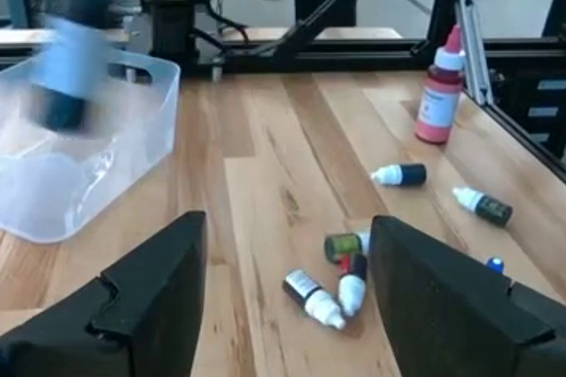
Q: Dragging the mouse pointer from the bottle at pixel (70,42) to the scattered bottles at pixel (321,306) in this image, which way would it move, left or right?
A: right
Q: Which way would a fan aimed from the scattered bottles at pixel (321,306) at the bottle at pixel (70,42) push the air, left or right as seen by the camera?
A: left
